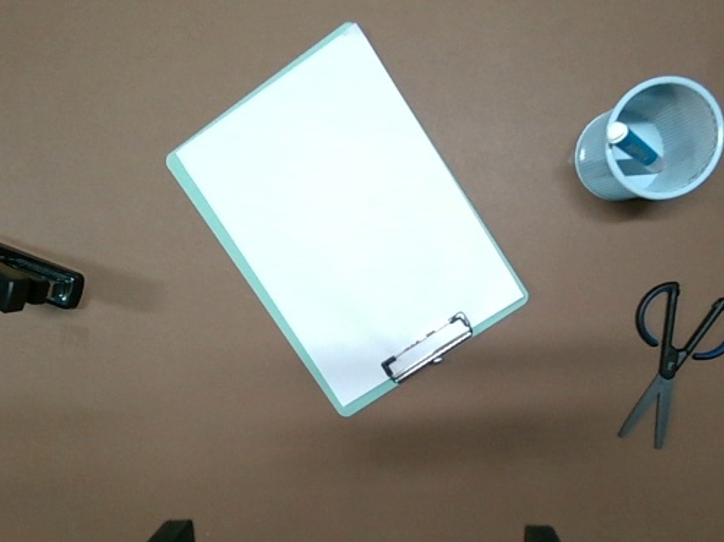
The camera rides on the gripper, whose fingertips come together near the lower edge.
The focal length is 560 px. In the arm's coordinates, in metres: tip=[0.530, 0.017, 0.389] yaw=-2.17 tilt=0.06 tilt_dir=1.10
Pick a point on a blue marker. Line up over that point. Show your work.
Blue marker: at (620, 136)
Going straight down, the gripper lands at: (409, 347)
Gap right in the image ≈ 0.159 m
Gap up in the image ≈ 0.172 m
Image right, in the arm's axes = (cos(yaw), sin(yaw)) = (cos(-2.17), sin(-2.17)) = (-0.564, -0.826)
Image up, in the arm's axes = (-sin(yaw), cos(yaw)) = (0.826, -0.564)
Move = gap right × image right + gap up × image up = 0.159 × (-0.564, -0.826) + 0.172 × (0.826, -0.564) = (0.052, -0.228) m
Target = tip + move = (0.530, 0.017) + (0.052, -0.228) = (0.582, -0.211) m
Length of the move = √(0.052² + (-0.228)²) = 0.234 m
Already lined up (within 0.02 m)? 0.234 ≥ 0.02, so no
